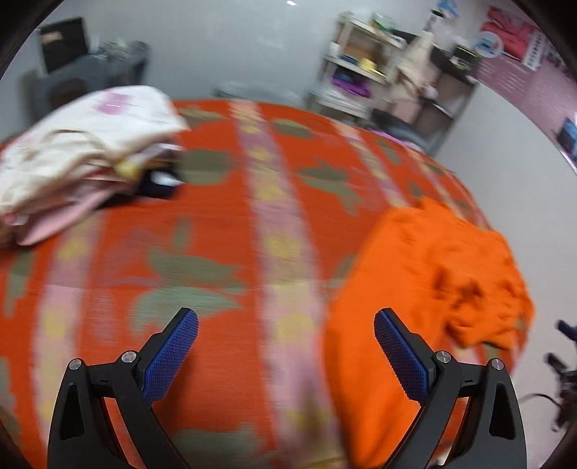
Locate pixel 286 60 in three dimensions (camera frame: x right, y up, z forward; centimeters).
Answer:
(0.5, 95.9, 84.8)

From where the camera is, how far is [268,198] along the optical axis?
26.8 centimetres

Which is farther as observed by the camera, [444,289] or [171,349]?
[444,289]

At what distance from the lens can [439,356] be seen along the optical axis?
0.06 metres

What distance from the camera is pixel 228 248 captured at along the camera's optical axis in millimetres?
215

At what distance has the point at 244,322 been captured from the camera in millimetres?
173

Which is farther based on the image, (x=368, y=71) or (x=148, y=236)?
(x=368, y=71)

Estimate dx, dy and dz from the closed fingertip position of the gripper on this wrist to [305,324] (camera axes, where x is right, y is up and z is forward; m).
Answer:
(0.017, -0.031, 0.047)

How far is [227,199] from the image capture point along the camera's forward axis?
10.07 inches

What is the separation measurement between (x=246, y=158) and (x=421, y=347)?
0.32 metres

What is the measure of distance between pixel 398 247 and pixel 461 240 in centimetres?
15.1

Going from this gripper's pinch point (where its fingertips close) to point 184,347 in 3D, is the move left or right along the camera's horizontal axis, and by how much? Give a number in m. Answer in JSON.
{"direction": "left", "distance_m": 0.049}

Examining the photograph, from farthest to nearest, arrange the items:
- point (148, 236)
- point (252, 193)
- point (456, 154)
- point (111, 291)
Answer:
point (456, 154) > point (252, 193) > point (148, 236) > point (111, 291)

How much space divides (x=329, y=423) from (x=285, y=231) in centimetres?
19.2

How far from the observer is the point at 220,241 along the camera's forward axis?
218 mm

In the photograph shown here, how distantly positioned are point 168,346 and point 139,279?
0.12m

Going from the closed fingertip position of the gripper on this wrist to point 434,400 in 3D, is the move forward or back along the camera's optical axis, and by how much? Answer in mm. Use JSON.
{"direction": "back", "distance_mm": 89}

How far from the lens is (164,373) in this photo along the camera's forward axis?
0.07 meters

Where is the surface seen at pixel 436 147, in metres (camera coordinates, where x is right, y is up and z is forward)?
(0.965, 0.632, 1.073)

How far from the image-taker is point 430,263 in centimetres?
24.0

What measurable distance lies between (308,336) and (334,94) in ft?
4.09

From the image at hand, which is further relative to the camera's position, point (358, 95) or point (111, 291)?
point (358, 95)

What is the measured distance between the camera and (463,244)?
0.900 feet

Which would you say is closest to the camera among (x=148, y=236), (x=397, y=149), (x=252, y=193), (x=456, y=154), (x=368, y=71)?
(x=148, y=236)

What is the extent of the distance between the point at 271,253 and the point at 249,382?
0.404ft

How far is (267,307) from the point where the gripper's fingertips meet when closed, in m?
0.06

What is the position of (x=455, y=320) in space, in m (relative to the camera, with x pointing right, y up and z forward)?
(0.195, -0.086, 0.188)
